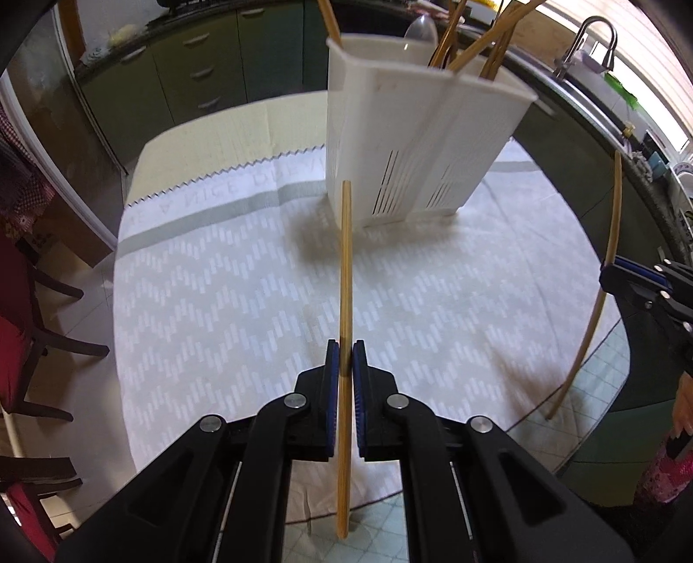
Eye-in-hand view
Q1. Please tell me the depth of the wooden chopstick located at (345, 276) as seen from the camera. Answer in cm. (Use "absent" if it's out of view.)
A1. about 13.9 cm

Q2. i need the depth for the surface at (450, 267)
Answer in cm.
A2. about 24.1 cm

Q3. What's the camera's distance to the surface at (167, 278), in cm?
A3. about 21.0 cm

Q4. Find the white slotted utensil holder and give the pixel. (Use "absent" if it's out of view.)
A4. (404, 141)

